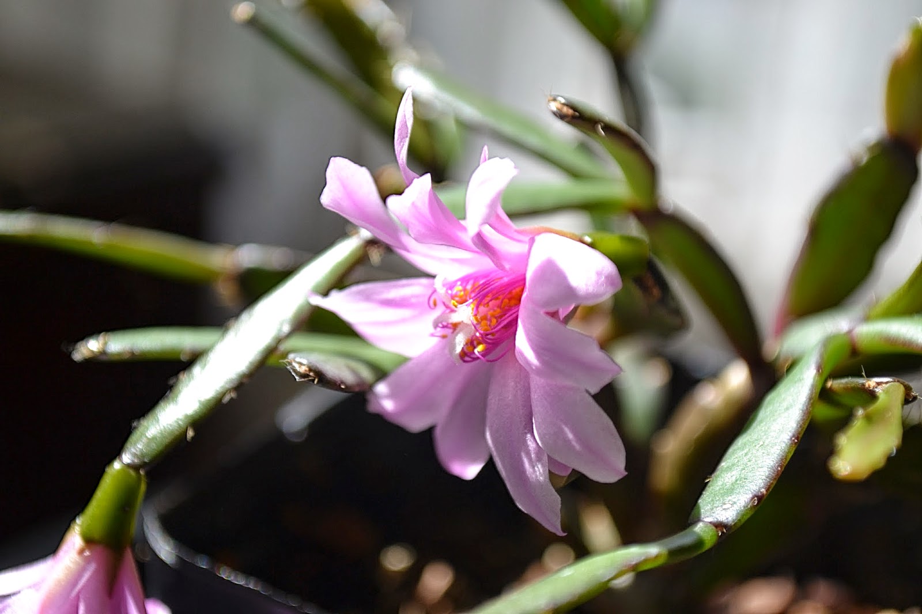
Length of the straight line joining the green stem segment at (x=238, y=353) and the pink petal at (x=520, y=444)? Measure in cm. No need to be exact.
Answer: 3
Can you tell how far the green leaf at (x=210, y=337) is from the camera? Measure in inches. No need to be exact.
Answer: 6
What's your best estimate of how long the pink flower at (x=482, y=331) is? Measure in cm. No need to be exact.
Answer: 4
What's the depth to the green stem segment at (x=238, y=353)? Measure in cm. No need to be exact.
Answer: 13
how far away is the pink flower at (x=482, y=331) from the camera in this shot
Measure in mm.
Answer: 135
